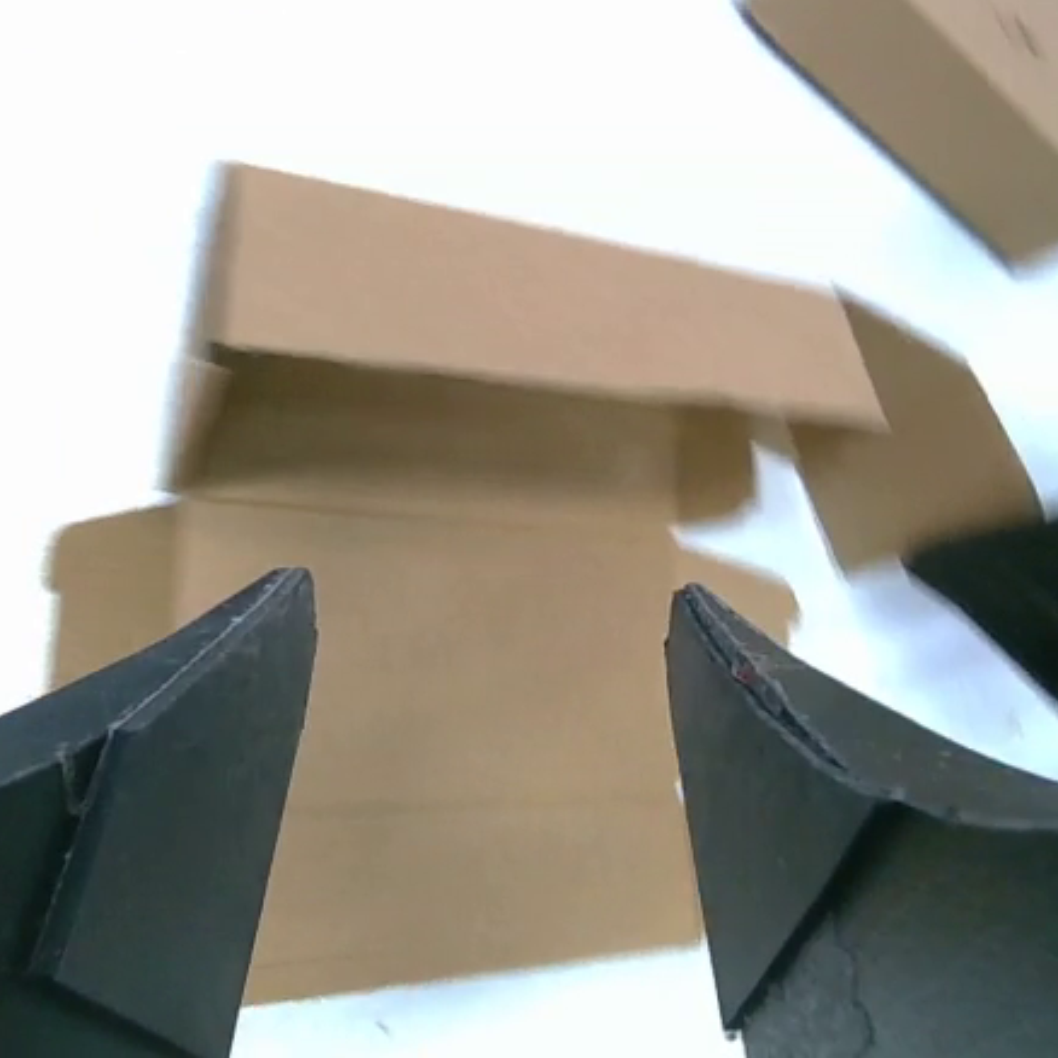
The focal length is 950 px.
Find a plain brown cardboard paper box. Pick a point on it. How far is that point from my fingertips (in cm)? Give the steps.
Where the fingertips would meet: at (487, 598), depth ≈ 14.9 cm
Plain brown cardboard paper box: at (452, 411), depth ≈ 31.0 cm
Forward = object depth − fingertip depth = 31.0 − 14.9 = 16.1 cm
Right of the fingertips ≈ -1.7 cm
Down from the fingertips ≈ -4.2 cm
Distance = √(forward² + right² + down²) = √(16.1² + (-1.7)² + (-4.2)²) = 16.7 cm
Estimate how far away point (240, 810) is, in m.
0.115
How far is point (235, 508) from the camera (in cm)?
29.6
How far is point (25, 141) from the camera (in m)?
0.294
